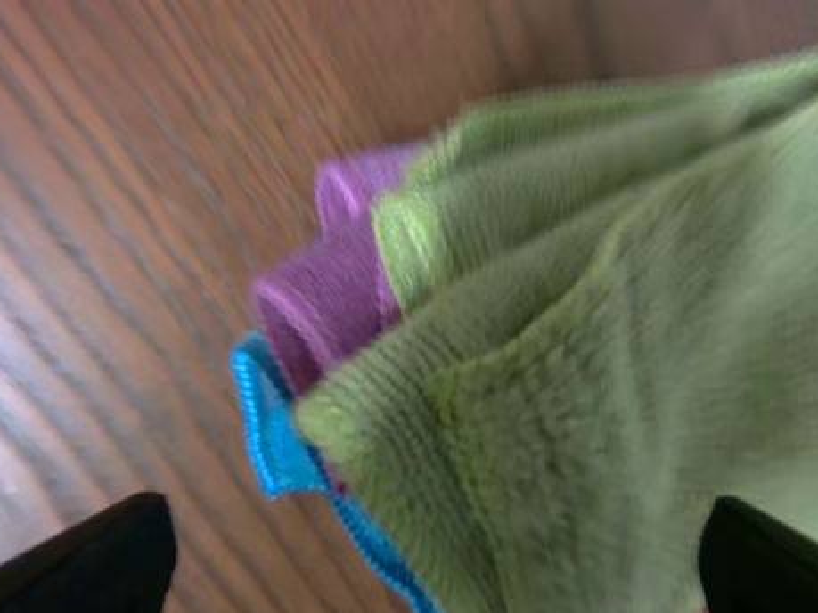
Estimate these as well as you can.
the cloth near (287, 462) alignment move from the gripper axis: 0.042 m to the left; 0.041 m down
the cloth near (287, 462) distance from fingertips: 0.088 m
